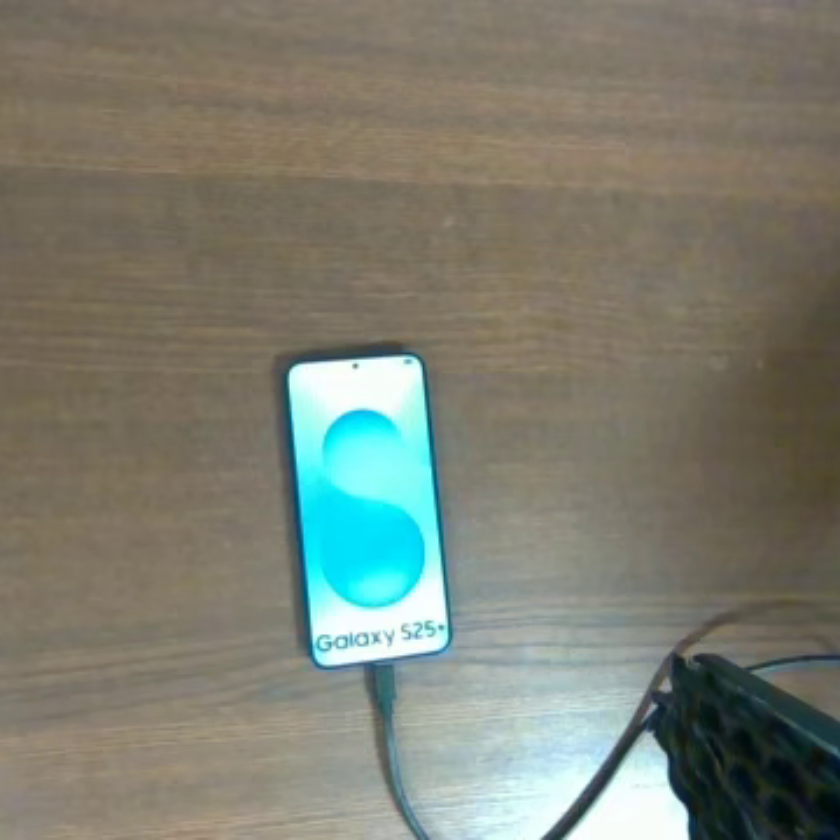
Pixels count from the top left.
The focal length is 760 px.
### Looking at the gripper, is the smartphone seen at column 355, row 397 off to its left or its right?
right

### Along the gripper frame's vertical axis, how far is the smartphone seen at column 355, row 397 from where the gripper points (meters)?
0.091 m down

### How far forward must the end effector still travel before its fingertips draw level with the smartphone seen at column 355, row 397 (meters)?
0.291 m

